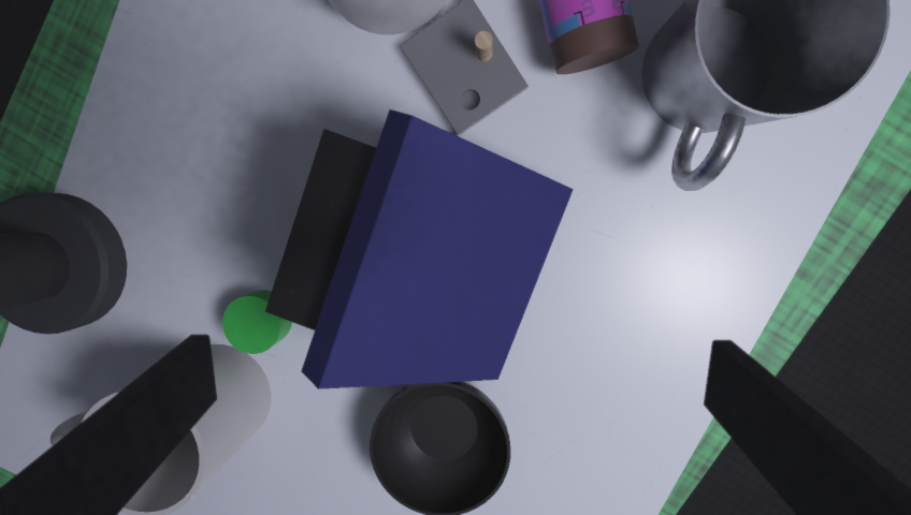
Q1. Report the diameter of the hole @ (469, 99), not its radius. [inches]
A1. 0.5

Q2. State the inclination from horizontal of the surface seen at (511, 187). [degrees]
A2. 49

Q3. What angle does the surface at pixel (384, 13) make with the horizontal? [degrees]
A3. 90

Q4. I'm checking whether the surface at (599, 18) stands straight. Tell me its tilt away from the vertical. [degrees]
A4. 88

